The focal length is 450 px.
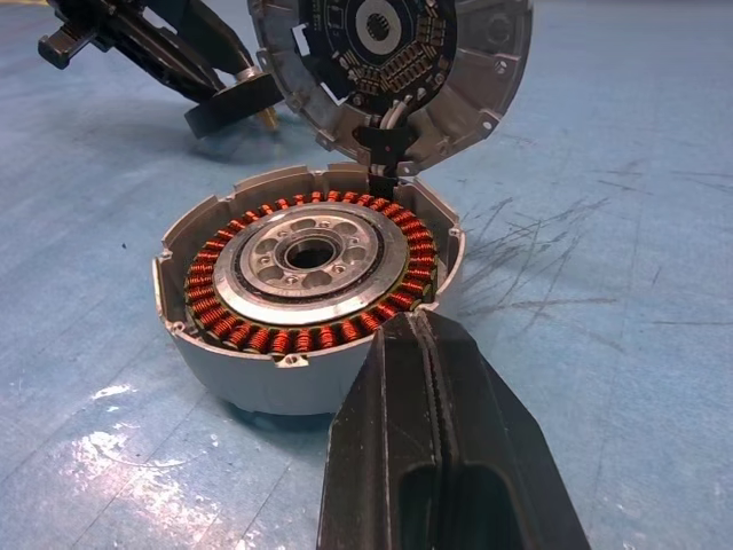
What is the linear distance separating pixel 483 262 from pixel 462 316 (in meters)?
0.03

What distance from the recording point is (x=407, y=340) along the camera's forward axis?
3.25 inches

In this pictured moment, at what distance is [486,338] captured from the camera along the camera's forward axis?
152 mm

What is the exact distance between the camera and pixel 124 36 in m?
0.25

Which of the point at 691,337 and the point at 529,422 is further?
the point at 691,337

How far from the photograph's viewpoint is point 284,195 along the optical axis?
0.591ft

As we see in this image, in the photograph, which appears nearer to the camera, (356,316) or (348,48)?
(356,316)

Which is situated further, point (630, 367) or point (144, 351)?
point (144, 351)

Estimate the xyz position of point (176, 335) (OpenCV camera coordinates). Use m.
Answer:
(-0.047, 0.016, 0.118)

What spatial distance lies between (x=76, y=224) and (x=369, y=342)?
190 mm

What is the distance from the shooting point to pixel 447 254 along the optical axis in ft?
0.51

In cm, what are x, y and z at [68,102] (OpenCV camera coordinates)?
(-22.7, -13.5, 35.2)

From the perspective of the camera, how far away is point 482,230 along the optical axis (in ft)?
0.64

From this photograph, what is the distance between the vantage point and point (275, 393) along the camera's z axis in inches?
4.67

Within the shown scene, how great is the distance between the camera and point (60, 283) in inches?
7.61

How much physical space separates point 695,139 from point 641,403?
0.574 feet

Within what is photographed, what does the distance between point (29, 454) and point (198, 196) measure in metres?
0.14

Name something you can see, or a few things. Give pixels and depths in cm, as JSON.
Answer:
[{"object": "motor housing", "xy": [307, 300], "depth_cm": 13.4}, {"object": "lid", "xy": [389, 69], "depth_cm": 14.9}]
